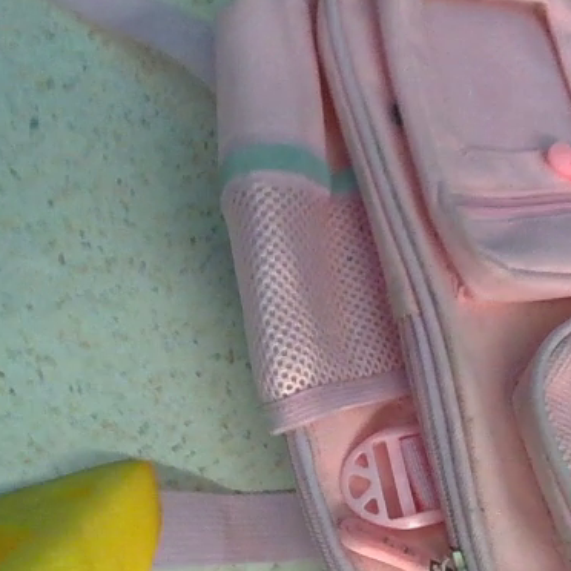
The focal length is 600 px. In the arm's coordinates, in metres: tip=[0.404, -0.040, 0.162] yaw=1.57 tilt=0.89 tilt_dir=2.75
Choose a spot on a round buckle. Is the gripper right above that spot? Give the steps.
Round buckle: at (392, 484)
Where the gripper would land: (200, 486)
Gap right in the picture ≈ 0.054 m
Gap up in the picture ≈ 0.001 m
Picture right, in the arm's axes = (cos(yaw), sin(yaw)) = (cos(1.57), sin(1.57)) = (0.001, 1.000)
Picture up, in the arm's axes = (-sin(yaw), cos(yaw)) = (-1.000, 0.001)
Move = gap right × picture right + gap up × picture up = 0.054 × (0.001, 1.000) + 0.001 × (-1.000, 0.001) = (-0.001, 0.054) m
Target = tip + move = (0.404, -0.040) + (-0.001, 0.054) = (0.403, 0.014) m
Length of the move = √((-0.001)² + 0.054²) = 0.054 m
Lined up (within 0.02 m)? 0.054 ≥ 0.02, so no
